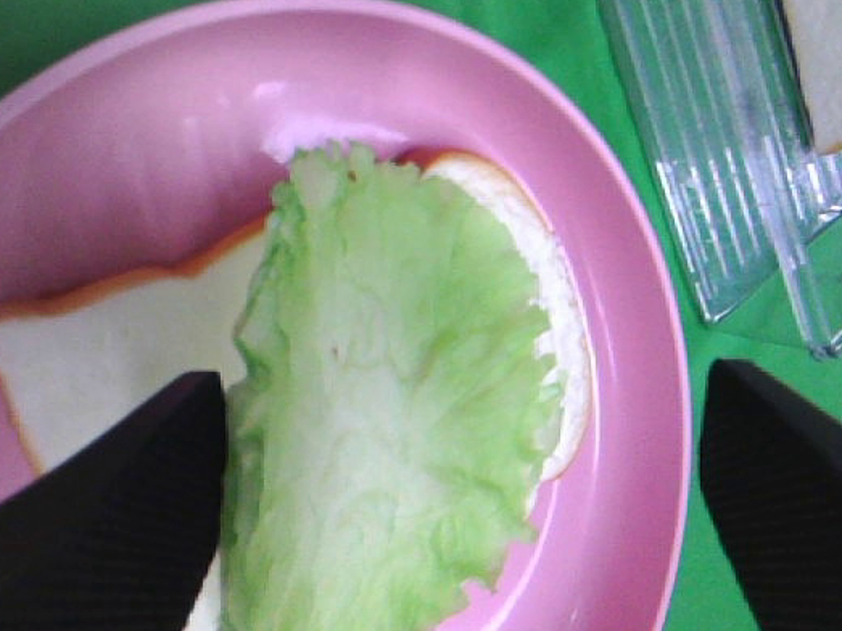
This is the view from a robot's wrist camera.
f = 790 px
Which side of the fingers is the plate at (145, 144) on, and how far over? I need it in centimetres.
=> Left: 6.4cm.
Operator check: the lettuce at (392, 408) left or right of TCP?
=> Left.
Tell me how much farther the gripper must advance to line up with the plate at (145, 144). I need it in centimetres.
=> 5.9cm.
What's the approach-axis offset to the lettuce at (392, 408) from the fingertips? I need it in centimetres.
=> 4.6cm.
